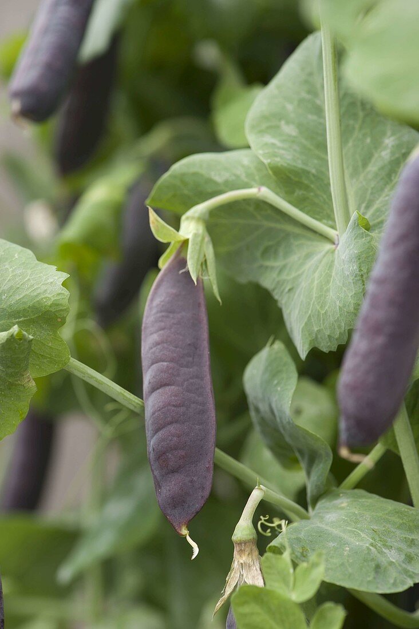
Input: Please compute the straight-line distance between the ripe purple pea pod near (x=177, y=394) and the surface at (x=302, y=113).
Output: 9.8 centimetres
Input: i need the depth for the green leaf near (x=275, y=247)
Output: 30.3 centimetres
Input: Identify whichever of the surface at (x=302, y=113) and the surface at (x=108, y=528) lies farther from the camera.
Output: the surface at (x=108, y=528)
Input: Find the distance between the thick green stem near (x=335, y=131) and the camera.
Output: 27.0 centimetres
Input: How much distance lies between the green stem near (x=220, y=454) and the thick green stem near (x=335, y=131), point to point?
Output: 8.8 centimetres
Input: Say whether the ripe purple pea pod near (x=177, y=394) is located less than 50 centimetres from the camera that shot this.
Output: yes
